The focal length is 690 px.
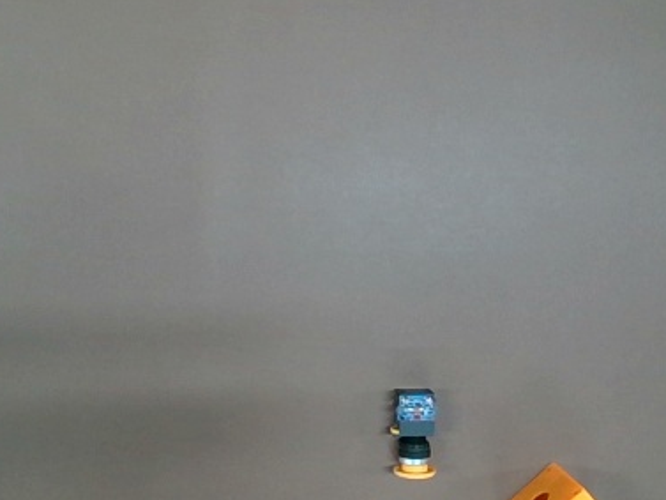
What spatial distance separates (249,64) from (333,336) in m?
0.256

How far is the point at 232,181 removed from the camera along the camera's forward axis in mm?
619

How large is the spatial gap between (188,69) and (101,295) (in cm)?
21.6

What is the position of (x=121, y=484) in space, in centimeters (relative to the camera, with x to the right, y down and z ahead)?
(-19.3, 21.4, 61.6)

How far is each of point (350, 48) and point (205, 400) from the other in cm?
34.4

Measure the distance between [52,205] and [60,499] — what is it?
0.870ft

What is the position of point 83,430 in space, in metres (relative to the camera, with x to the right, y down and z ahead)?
(-0.225, 0.163, 0.614)

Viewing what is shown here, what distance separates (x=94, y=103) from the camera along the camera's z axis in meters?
0.613

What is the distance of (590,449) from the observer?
25.13 inches

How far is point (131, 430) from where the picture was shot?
2.023 feet

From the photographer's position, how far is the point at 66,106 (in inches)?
24.07

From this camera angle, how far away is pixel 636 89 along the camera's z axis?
25.01 inches

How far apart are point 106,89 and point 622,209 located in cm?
48.3

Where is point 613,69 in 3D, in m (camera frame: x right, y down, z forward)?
(0.261, -0.167, 0.634)

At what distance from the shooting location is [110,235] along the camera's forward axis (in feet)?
2.016

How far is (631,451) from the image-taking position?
2.100 ft

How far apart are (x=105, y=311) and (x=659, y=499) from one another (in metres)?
0.553

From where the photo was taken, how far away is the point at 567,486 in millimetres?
587
